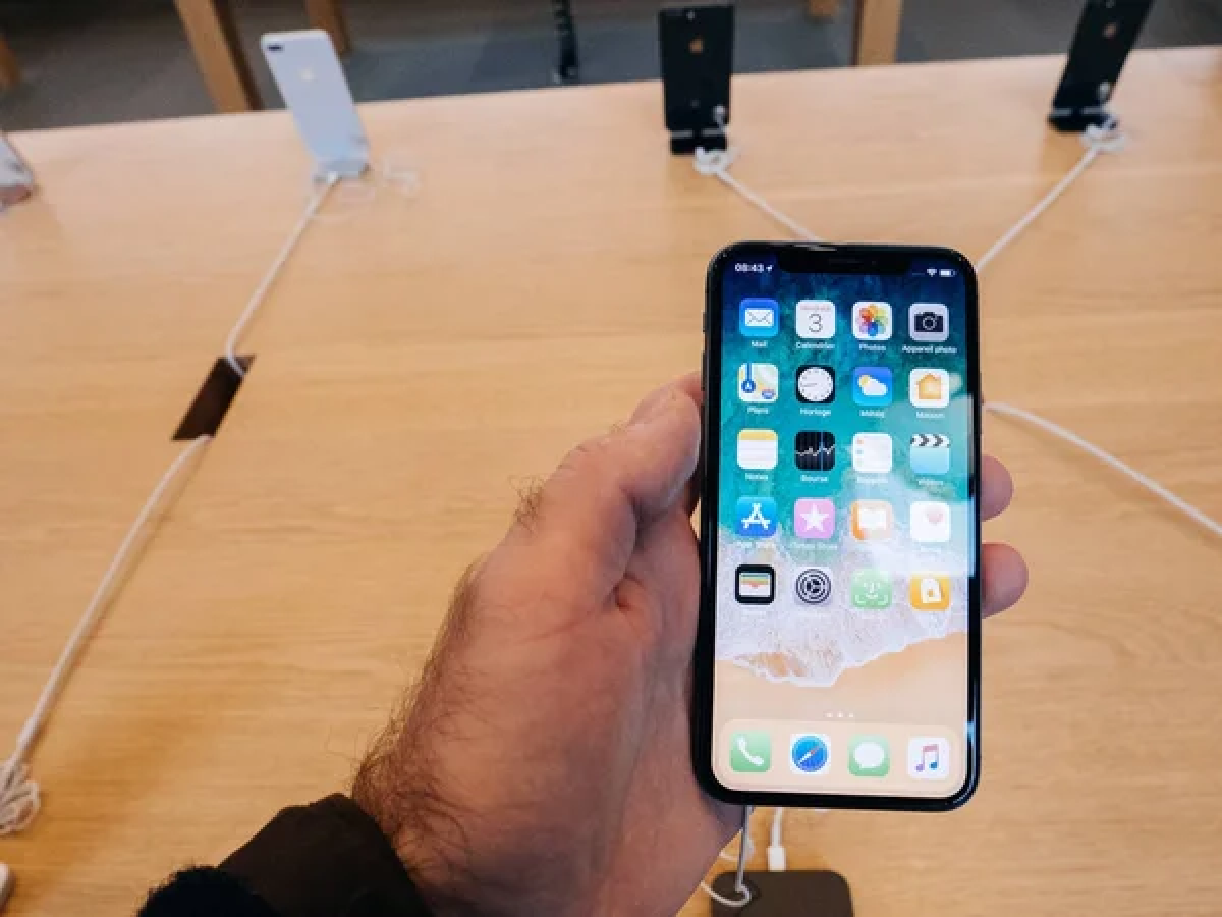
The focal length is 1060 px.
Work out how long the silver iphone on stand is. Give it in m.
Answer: 0.15 m.
